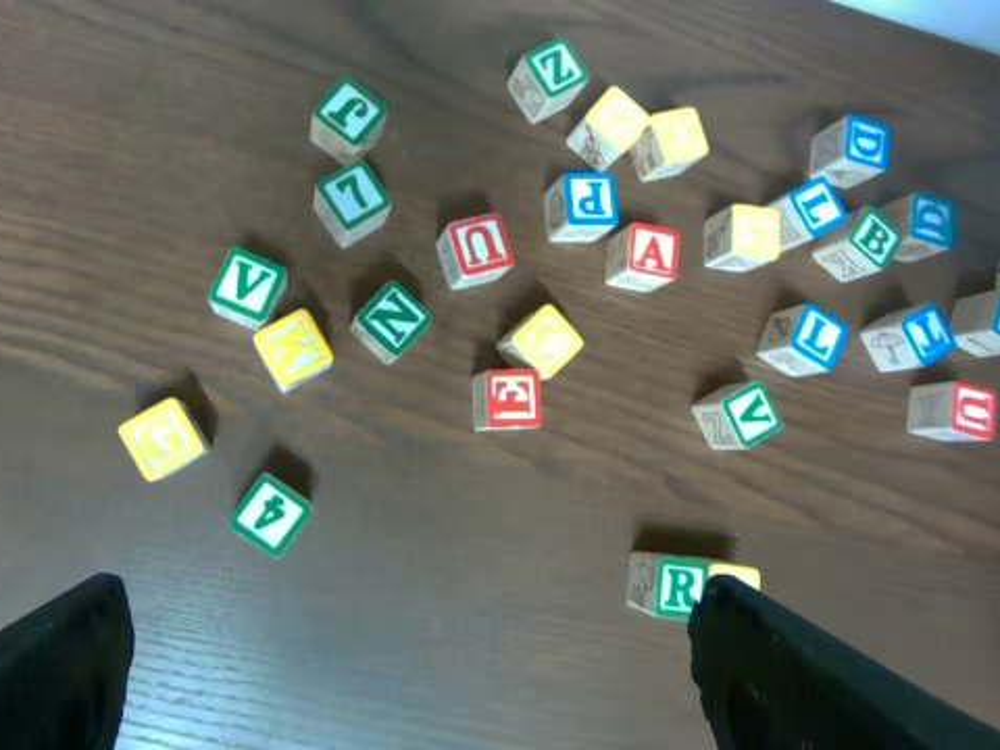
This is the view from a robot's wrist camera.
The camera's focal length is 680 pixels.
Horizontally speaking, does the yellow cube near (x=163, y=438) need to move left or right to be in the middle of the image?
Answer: right
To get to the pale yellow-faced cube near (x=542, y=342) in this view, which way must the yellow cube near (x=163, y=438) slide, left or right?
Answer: right
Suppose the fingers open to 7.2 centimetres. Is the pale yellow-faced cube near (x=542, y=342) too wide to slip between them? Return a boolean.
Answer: False
